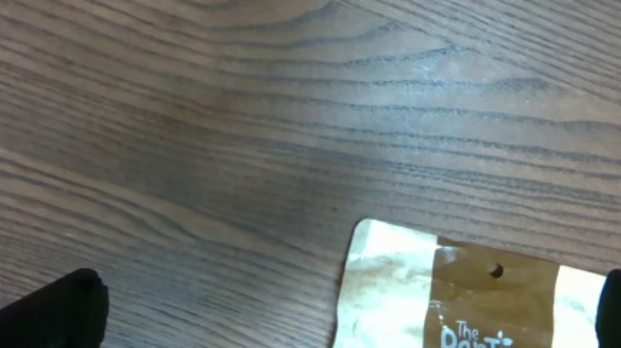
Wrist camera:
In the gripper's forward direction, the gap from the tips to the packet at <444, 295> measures 4.4 inches.
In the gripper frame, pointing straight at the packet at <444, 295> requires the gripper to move down.
